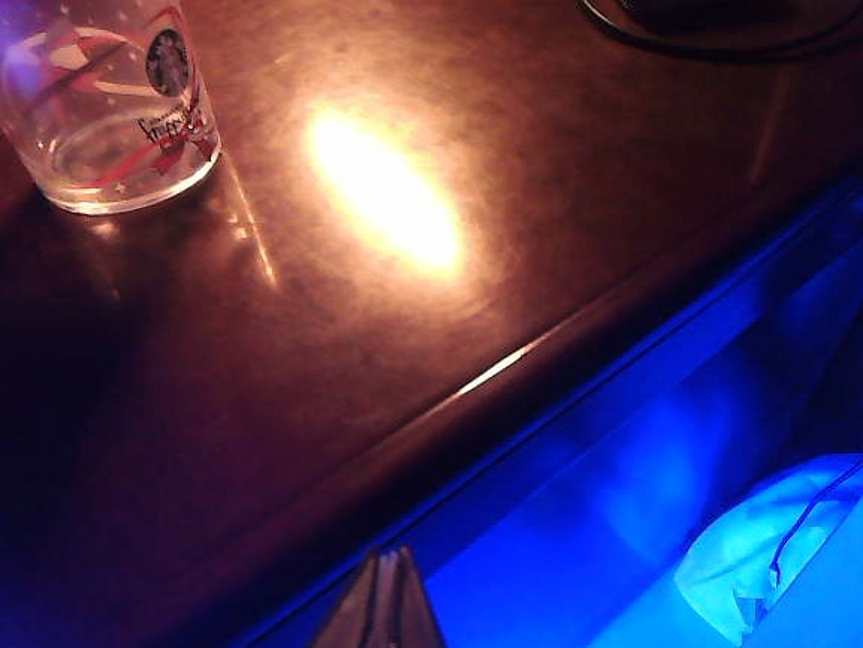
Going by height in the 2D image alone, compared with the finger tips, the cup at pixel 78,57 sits higher.
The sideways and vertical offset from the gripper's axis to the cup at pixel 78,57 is 12.0 cm left and 3.0 cm up.
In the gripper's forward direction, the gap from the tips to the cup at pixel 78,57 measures 17.3 cm.
